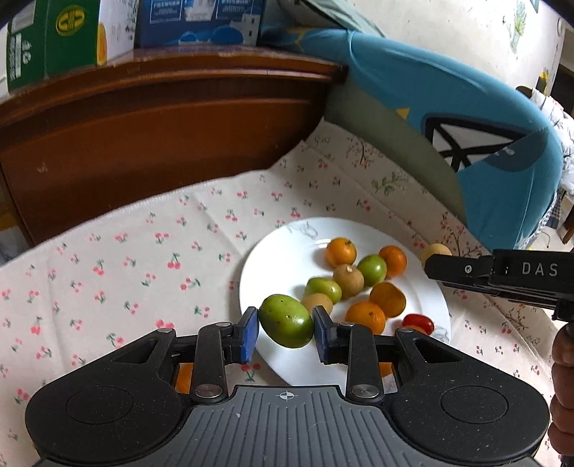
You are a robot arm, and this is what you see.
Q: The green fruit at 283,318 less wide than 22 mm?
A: no
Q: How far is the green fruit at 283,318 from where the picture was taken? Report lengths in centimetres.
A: The camera is 14.2 cm from the green fruit at 283,318.
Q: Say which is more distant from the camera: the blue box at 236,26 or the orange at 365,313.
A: The blue box is more distant.
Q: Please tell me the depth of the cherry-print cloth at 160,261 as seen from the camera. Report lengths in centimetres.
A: Roughly 23.3 cm.
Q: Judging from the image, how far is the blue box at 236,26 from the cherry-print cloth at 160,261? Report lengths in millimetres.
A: Roughly 432 mm in a straight line.
